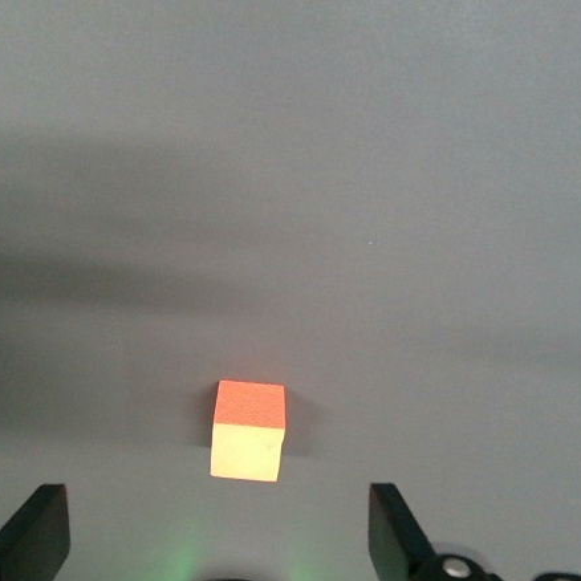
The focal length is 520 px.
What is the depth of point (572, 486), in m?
0.520
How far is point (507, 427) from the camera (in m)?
0.488
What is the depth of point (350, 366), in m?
0.462
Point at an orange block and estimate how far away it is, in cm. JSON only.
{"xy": [248, 427], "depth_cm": 42.7}
